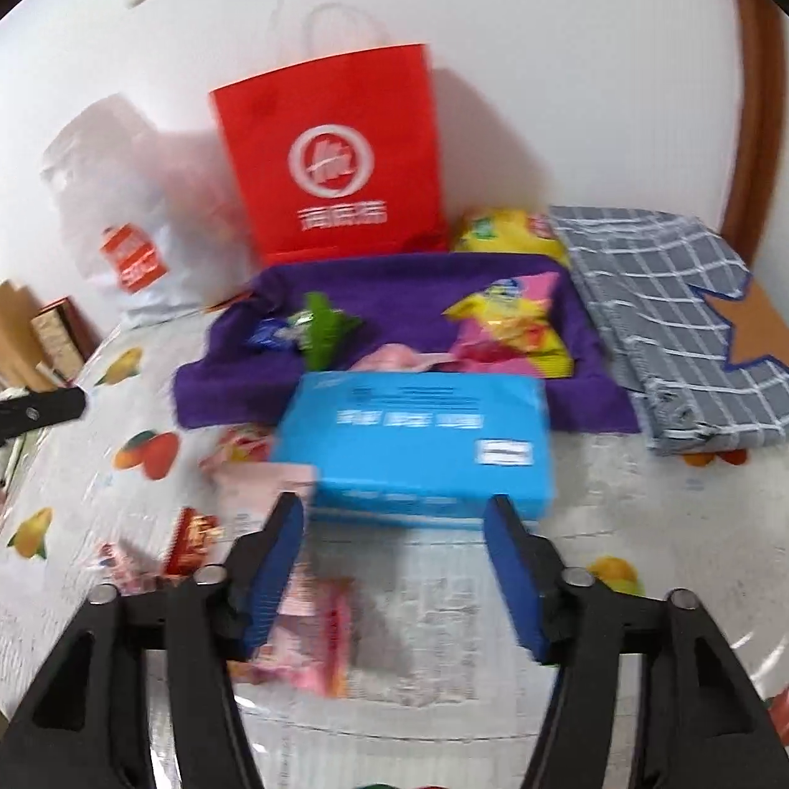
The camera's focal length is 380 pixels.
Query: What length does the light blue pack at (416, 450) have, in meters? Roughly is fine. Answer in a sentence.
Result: Tip to tip, the light blue pack at (416, 450) measures about 0.15 m.
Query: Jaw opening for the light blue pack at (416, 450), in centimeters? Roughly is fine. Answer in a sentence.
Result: The estimated width of the light blue pack at (416, 450) is 9 cm.
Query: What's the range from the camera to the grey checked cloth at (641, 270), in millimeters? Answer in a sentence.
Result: From where the picture was taken, the grey checked cloth at (641, 270) is about 346 mm away.
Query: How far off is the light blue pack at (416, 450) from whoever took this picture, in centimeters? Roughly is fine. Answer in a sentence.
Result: The distance between the lens and the light blue pack at (416, 450) is 20 cm.
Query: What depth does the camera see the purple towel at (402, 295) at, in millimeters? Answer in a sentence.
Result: The camera is separated from the purple towel at (402, 295) by 401 mm.
